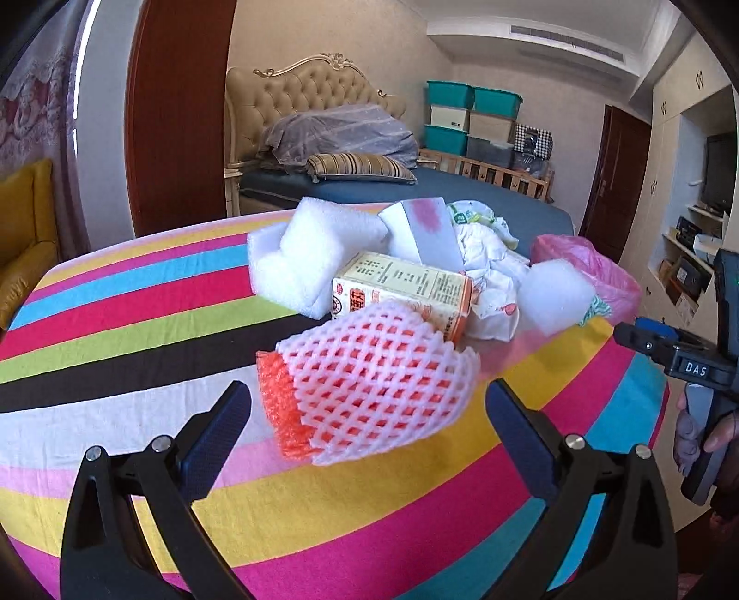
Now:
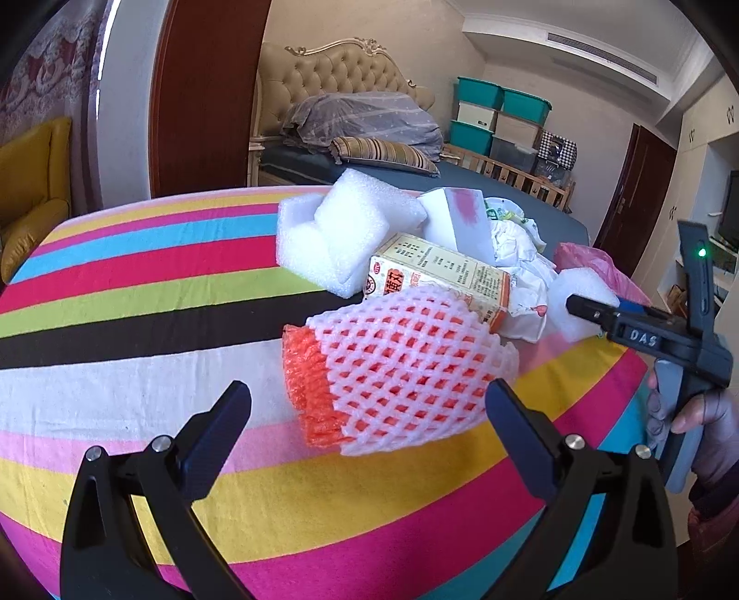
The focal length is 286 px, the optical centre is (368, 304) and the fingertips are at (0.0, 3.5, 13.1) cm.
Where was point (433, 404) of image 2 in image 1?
[392, 413]
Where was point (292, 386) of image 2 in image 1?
[269, 406]
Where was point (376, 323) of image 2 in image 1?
[336, 343]
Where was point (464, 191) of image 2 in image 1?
[424, 202]
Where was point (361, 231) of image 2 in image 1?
[320, 256]
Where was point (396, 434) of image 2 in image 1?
[360, 443]
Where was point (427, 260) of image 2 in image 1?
[387, 275]
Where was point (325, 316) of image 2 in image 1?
[292, 340]
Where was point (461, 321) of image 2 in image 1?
[412, 333]
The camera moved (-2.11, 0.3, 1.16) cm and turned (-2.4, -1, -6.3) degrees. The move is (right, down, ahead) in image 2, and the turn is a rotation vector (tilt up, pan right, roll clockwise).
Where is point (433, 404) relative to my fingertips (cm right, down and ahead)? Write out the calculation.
In image 1: (392, 413)
Lens distortion: small
Corrected for the turn = (392, 413) rotated by (2.4, 1, 6.3) degrees = (385, 402)
Parallax in x = 385 − 433 = -48 px
Pixels from centre = 385 − 368 = 17 px
Depth = (focal length × move right − pixels from centre × move ahead) ÷ parallax = (286 × (-2.11) − 17 × 1.16) ÷ (-48) = (-603.46 − 19.72) ÷ (-48) = -623.18 ÷ (-48) = 13.0 cm
Right of the camera ≈ 3.1 cm
Down from the camera ≈ 4.8 cm
Offset = (right, down, depth) − fingertips = (3.1, 4.8, 13.0) − (0.0, 3.5, 13.1) = (3.1, 1.3, -0.1) cm
Would the fingertips close on that exact spot? maybe
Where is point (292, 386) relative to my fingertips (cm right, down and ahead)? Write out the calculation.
In image 1: (269, 406)
Lens distortion: too large to triangulate
Depth by eye ≈ 14.6 cm
Right of the camera ≈ -4.1 cm
Down from the camera ≈ 4.4 cm
Offset = (right, down, depth) − fingertips = (-4.1, 4.4, 14.6) − (0.0, 3.5, 13.1) = (-4.1, 0.9, 1.5) cm
Would the fingertips close on that exact spot? maybe
